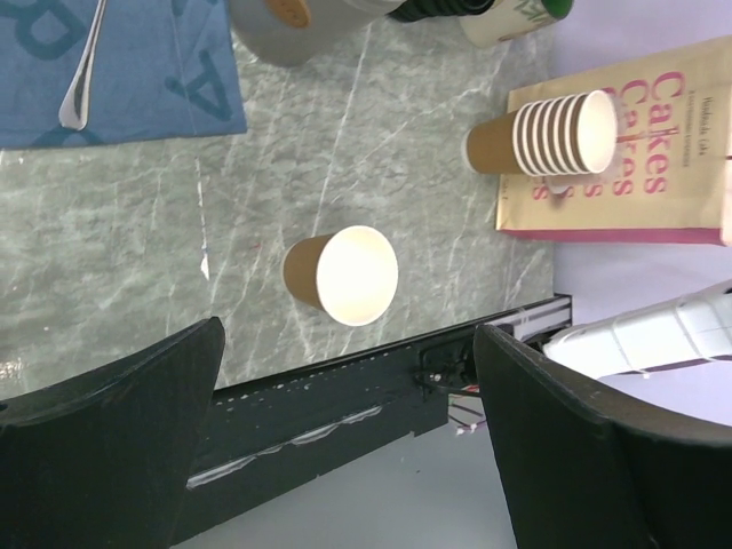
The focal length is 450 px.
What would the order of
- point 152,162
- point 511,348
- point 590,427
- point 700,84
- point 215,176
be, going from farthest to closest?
point 700,84, point 215,176, point 152,162, point 511,348, point 590,427

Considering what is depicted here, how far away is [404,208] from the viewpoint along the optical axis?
547mm

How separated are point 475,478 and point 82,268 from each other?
0.594 metres

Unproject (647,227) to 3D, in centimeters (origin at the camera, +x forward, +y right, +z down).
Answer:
(50.9, 32.5, -5.8)

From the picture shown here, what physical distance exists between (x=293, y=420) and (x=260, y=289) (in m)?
0.144

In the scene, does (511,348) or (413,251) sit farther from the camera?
(413,251)

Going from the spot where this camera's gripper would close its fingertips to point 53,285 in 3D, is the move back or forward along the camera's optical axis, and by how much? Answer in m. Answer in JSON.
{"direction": "forward", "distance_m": 0.183}

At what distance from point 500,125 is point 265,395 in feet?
1.379

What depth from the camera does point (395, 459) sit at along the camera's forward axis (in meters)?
0.564

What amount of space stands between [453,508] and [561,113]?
1.787ft

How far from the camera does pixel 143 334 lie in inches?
14.74

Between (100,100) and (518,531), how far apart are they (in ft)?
1.273

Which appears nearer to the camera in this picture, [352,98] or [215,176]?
[215,176]

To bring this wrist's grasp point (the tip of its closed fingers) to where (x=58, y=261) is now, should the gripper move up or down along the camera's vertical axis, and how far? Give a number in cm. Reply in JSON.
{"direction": "up", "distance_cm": 3.0}

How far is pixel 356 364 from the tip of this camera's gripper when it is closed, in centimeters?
37.5

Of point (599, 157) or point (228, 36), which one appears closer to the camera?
point (228, 36)

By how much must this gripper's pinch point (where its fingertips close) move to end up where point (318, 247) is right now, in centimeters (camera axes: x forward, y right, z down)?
(23.6, -3.4, -4.3)

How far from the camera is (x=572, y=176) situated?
1.886 ft

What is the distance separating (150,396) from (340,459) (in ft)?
1.463

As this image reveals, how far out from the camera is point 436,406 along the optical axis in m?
0.604

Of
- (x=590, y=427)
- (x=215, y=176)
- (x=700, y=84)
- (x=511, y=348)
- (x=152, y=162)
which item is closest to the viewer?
(x=590, y=427)

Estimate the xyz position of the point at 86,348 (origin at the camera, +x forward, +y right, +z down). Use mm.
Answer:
(349, -219, 56)

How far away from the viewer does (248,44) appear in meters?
0.405

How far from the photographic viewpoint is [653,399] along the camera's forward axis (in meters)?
0.719

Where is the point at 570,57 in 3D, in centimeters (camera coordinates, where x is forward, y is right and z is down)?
(75.0, 34.8, -37.2)

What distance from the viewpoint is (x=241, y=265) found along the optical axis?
0.424 m

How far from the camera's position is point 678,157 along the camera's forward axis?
487 millimetres
